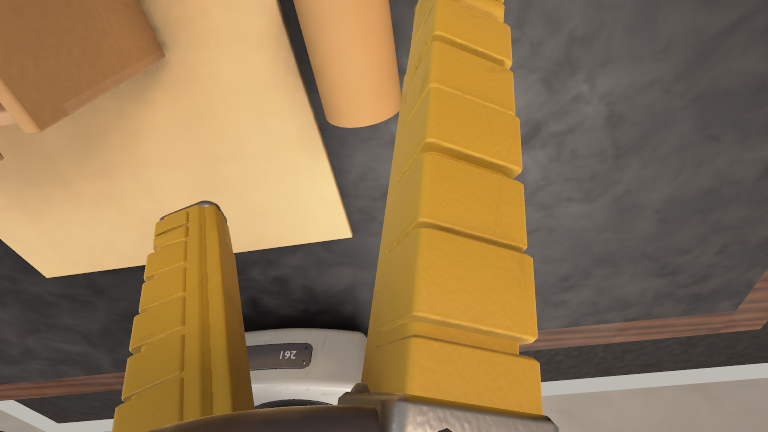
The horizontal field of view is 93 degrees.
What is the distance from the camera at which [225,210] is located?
37.7cm

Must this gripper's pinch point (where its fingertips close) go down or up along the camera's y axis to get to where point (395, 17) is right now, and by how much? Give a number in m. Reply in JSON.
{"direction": "up", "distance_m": 0.136}

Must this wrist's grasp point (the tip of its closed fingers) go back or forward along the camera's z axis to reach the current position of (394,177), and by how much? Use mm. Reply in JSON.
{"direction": "back", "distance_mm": 72}

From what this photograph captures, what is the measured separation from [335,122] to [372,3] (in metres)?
0.081

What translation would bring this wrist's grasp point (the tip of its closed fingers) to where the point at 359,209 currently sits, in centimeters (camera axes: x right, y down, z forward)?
(-2.0, 0.3, 24.8)

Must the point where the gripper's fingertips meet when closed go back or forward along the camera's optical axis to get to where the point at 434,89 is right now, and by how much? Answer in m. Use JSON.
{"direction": "back", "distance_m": 0.082}

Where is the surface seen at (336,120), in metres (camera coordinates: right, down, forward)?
(-0.034, -0.069, 0.265)

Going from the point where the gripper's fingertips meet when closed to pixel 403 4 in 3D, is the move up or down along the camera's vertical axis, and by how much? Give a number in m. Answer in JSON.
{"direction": "up", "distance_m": 0.142}

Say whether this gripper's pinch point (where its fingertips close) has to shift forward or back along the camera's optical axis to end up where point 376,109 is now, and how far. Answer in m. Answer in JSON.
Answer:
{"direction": "forward", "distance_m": 0.115}

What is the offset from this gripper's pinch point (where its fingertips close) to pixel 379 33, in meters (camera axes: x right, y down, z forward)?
(0.003, -0.104, 0.089)

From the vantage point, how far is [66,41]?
0.193m

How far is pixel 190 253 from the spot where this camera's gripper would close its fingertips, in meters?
0.064

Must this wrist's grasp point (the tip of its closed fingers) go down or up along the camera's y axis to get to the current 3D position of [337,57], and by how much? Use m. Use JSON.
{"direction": "up", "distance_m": 0.089}

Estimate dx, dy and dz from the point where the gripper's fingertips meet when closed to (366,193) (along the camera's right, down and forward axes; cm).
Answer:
(-1.2, -1.3, 23.4)

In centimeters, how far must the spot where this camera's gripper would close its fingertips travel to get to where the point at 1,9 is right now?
18.4

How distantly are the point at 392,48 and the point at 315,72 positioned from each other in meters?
0.055

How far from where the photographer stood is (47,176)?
34.9 cm

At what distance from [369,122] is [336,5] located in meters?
0.075

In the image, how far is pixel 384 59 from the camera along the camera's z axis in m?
0.241

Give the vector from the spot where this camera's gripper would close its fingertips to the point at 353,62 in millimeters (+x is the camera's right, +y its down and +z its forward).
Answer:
(-13, -87, 92)
